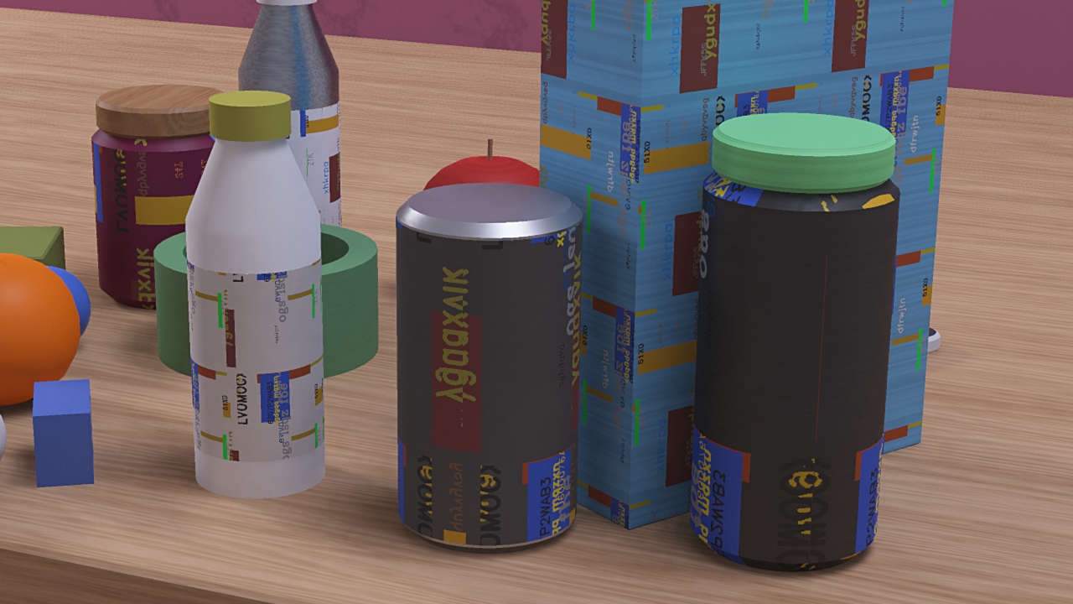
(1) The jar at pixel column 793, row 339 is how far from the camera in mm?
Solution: 665mm
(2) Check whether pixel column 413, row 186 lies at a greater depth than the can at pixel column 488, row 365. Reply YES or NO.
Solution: YES
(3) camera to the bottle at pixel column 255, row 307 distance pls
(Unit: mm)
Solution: 731mm
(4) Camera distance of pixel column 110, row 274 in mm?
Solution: 979mm
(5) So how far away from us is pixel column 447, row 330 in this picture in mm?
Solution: 682mm
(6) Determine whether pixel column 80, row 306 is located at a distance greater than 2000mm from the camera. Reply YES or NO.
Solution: NO
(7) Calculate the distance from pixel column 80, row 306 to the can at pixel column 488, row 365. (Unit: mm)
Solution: 292mm
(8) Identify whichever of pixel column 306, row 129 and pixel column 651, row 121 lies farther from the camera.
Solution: pixel column 306, row 129
